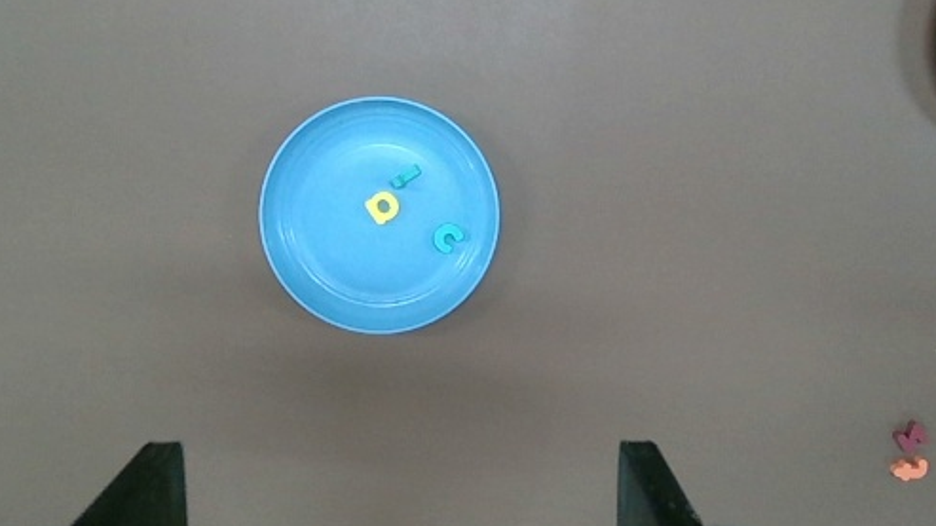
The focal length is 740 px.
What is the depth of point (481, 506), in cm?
65.9
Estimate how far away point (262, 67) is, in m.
0.618
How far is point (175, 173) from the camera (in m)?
0.624
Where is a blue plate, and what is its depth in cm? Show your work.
Location: (327, 270)
Opposite edges: (294, 130), (463, 299)
Apparent span = √((463 − 294)² + (299 − 130)²) = 239 px
True span ≈ 19.9 cm
Depth = focal length × true span / apparent span = 740 × 19.9 / 239 = 61.6 cm
